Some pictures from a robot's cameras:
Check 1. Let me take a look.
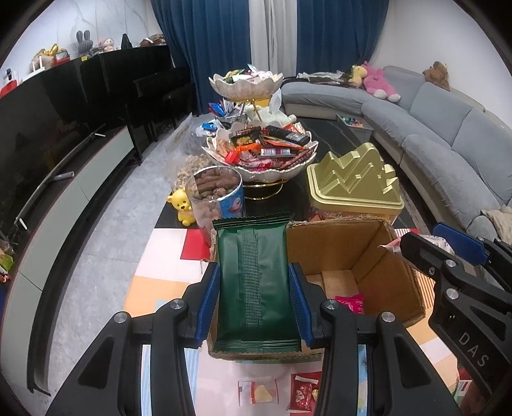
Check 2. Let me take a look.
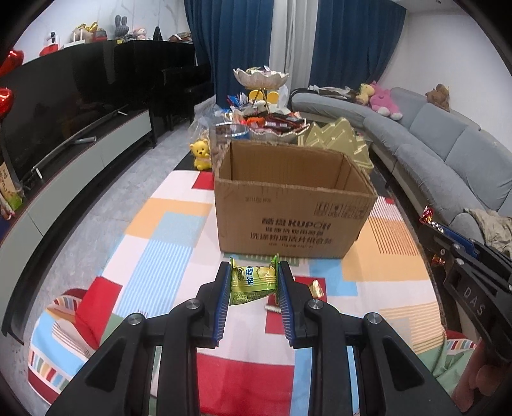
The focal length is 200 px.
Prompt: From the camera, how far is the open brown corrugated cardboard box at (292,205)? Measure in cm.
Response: 26 cm

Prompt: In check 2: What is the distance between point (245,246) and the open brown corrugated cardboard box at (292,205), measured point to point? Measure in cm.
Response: 12 cm

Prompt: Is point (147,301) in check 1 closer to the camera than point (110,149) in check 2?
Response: yep

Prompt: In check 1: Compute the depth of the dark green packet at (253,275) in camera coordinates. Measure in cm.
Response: 12 cm

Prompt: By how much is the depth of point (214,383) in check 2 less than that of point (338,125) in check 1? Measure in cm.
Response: 66 cm

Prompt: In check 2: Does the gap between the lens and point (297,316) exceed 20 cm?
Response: nope

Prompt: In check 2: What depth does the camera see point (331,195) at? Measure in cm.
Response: 24 cm

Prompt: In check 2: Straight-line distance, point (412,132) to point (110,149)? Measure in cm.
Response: 271 cm

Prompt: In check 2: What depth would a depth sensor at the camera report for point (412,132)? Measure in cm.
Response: 139 cm

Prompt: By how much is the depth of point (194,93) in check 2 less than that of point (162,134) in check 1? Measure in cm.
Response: 26 cm

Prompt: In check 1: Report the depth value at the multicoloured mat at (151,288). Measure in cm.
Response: 34 cm

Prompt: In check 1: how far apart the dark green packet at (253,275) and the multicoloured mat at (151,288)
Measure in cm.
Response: 32 cm

